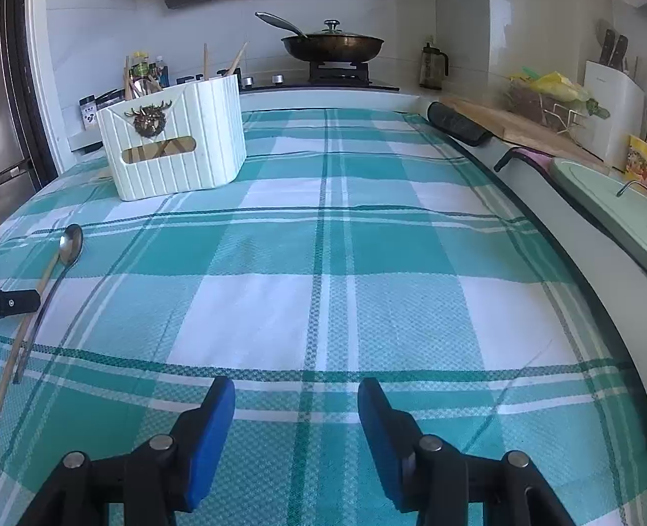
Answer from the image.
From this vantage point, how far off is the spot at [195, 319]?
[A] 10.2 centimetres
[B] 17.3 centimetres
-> B
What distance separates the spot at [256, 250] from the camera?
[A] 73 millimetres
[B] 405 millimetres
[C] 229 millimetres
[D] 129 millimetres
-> C
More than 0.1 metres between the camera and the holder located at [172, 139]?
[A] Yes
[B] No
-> A
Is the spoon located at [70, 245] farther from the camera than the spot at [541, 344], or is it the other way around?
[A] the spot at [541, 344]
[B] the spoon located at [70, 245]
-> B
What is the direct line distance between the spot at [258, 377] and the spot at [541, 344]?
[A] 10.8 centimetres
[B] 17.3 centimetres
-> B
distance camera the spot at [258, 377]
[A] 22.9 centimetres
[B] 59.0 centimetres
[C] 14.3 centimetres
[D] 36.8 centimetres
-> C
